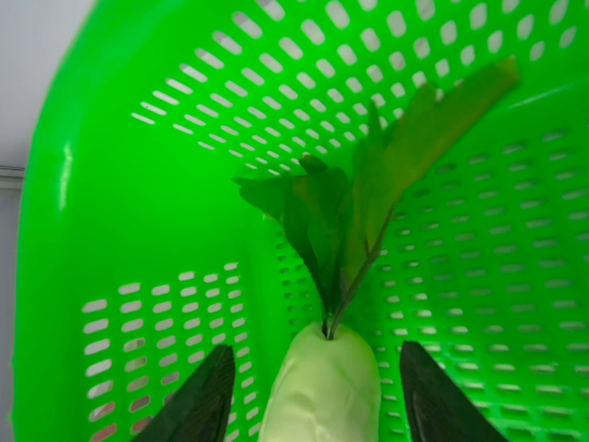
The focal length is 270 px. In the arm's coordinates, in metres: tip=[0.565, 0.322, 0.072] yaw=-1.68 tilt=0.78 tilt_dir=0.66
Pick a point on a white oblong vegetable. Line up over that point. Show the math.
White oblong vegetable: at (323, 409)
Going straight down, the gripper lands at: (337, 337)
Gap right in the image ~ 0.005 m, after correcting for the viewing angle (in raw pixels, the point is left of the landing spot)
Gap up in the image ~ -0.016 m
Image right, in the arm's axes = (cos(yaw), sin(yaw)) = (cos(-1.68), sin(-1.68)) = (-0.109, -0.994)
Image up, in the arm's axes = (-sin(yaw), cos(yaw)) = (0.994, -0.109)
Move = gap right * image right + gap up * image up = 0.005 * (-0.109, -0.994) + (-0.016) * (0.994, -0.109) = (-0.016, -0.003) m
Target = tip + move = (0.565, 0.322) + (-0.016, -0.003) = (0.549, 0.319) m
Distance to move = sqrt((-0.016)**2 + (-0.003)**2) = 0.016 m
Lined up to begin with (within 0.02 m)? 0.016 < 0.02, so yes
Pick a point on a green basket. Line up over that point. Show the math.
Green basket: at (538, 269)
Going straight down, the gripper lands at: (337, 337)
Gap right in the image ~ 0.067 m
Gap up in the image ~ 0.029 m
Image right, in the arm's axes = (cos(yaw), sin(yaw)) = (cos(-1.68), sin(-1.68)) = (-0.109, -0.994)
Image up, in the arm's axes = (-sin(yaw), cos(yaw)) = (0.994, -0.109)
Move = gap right * image right + gap up * image up = 0.067 * (-0.109, -0.994) + 0.029 * (0.994, -0.109) = (0.022, -0.070) m
Target = tip + move = (0.565, 0.322) + (0.022, -0.070) = (0.587, 0.252) m
Distance to move = sqrt(0.022**2 + (-0.070)**2) = 0.073 m
Lined up to begin with (within 0.02 m)? 0.073 >= 0.02, so no
